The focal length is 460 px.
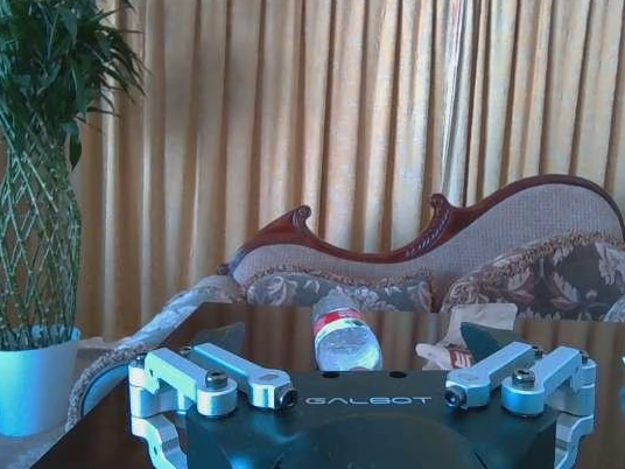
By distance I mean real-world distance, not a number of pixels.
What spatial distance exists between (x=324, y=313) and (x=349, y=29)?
2.12 metres

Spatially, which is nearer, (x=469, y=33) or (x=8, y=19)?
(x=8, y=19)

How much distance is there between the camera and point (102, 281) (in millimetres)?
2487

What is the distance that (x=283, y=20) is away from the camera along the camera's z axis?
232.1 cm

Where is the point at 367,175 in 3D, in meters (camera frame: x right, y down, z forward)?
(0.293, -0.310, 2.407)

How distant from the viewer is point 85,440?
1.216 feet

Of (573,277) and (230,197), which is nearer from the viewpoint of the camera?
(573,277)

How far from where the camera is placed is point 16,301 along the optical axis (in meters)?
1.74

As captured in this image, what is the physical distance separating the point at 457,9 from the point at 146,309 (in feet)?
7.40

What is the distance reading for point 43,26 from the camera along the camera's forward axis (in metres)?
1.62

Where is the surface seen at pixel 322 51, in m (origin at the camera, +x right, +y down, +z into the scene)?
(0.052, -0.935, 2.328)

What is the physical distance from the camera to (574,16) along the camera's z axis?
7.579ft

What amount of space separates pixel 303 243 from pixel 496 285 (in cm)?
75.7

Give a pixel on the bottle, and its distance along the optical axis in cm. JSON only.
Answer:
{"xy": [344, 337], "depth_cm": 49.3}

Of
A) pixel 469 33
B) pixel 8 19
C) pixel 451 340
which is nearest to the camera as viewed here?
pixel 451 340

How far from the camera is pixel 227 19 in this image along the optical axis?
7.652 feet

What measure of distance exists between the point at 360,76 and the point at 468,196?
85.0 cm

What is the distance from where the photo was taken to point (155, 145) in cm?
241.0
